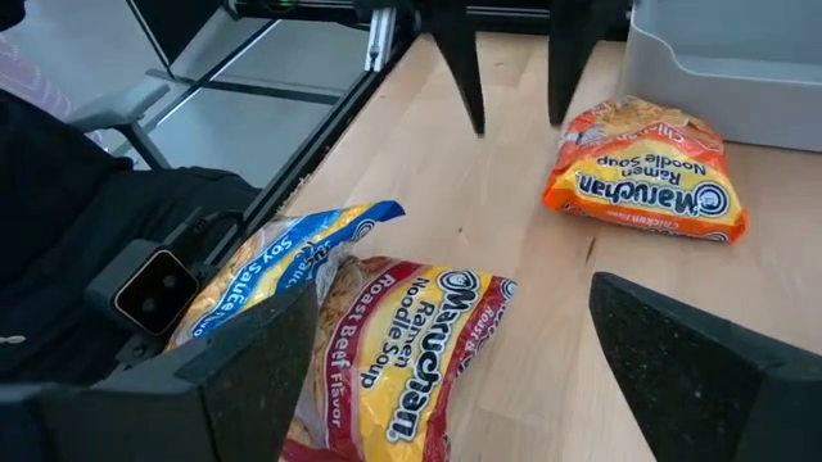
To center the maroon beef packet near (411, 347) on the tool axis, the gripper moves 1 cm left and 7 cm down.
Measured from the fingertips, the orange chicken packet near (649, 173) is 22 cm away.
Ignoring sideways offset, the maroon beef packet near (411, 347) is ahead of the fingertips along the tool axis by 7 cm.
